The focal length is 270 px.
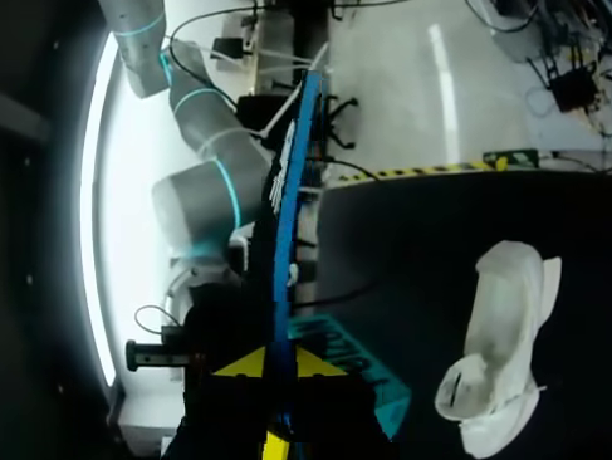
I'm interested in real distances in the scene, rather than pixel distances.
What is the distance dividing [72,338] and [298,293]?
291.7 centimetres

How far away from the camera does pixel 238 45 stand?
2.482 m

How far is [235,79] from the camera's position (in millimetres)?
2821

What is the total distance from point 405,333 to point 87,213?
2974mm

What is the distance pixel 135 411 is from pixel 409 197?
156.53 inches

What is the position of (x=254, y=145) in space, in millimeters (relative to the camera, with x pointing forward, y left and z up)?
(339, 67, 115)

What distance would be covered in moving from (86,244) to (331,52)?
10.653ft

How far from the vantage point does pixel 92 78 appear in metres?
1.839

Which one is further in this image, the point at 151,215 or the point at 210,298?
the point at 151,215

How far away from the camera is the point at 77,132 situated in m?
1.928

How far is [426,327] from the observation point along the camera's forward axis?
16.09 inches

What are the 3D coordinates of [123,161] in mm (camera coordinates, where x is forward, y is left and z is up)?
(2464, 2067, 836)

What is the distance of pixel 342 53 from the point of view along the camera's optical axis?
2.121 m

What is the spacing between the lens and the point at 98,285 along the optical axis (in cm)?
248.3

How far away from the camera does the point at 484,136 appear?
3.170 feet

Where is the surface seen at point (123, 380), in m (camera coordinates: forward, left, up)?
(2.654, 2.555, -2.110)

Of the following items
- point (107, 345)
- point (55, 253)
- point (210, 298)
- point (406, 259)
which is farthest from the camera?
point (107, 345)

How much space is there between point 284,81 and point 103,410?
4.941 meters

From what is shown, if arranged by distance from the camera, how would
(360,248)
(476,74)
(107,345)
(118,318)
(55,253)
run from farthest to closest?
1. (118,318)
2. (107,345)
3. (55,253)
4. (476,74)
5. (360,248)

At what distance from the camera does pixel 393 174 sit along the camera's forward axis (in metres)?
1.619

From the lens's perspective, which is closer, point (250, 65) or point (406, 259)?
point (406, 259)

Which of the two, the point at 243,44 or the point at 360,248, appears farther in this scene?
the point at 243,44

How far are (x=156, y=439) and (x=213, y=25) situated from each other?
548.6cm
